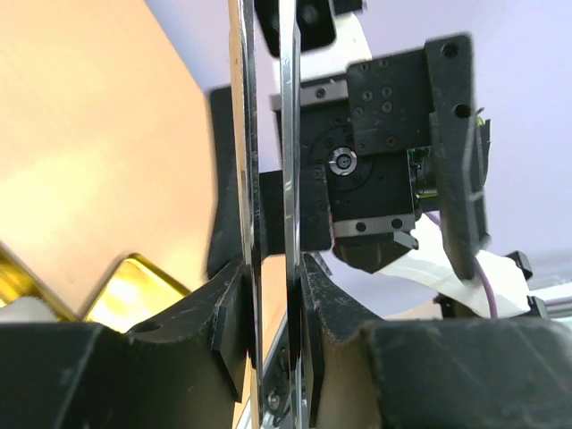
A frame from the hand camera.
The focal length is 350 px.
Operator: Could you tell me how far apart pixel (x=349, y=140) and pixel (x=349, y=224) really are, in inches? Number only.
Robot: 2.0
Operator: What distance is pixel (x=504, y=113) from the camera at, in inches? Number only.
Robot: 25.3
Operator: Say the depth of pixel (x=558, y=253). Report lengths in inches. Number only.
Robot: 30.6
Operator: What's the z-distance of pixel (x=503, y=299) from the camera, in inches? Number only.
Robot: 14.4
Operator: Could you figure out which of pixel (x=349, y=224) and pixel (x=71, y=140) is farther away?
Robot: pixel (x=71, y=140)
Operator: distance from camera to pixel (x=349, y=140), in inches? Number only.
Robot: 8.1
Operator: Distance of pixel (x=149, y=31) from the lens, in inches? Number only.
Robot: 25.8
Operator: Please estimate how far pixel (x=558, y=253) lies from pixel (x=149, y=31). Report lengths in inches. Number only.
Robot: 38.5
